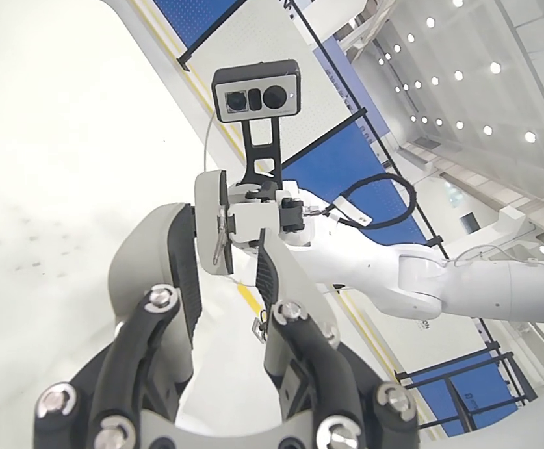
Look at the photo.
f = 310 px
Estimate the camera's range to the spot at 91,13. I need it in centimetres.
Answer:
52.7cm
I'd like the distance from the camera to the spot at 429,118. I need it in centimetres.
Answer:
741.0cm
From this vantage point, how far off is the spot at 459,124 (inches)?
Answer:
277.3in
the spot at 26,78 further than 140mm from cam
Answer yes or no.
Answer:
yes
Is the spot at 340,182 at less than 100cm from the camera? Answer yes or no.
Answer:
no
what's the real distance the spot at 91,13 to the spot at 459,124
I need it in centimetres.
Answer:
799.2cm
